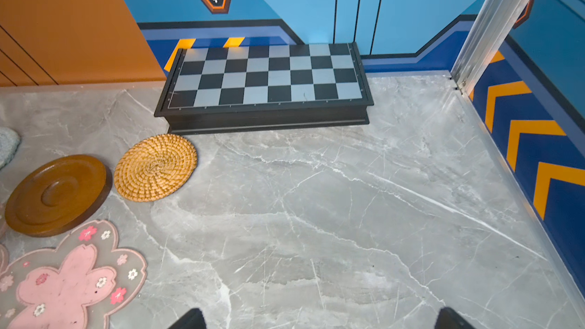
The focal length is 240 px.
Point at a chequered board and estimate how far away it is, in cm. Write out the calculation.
Location: (296, 72)
Edge pixels: (175, 79), (355, 70)
Span in the image = sqrt((355 - 175)^2 + (79 - 70)^2) = 180 px
True span ≈ 28.7 cm
Depth = focal length * true span / span in the image = 240 * 28.7 / 180 = 38.3 cm
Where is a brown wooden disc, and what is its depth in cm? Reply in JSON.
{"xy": [65, 189], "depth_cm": 30.8}
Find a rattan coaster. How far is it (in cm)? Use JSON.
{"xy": [154, 169], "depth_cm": 32.7}
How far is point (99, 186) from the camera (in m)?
0.31
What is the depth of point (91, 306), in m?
0.25
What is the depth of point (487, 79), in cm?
44.6
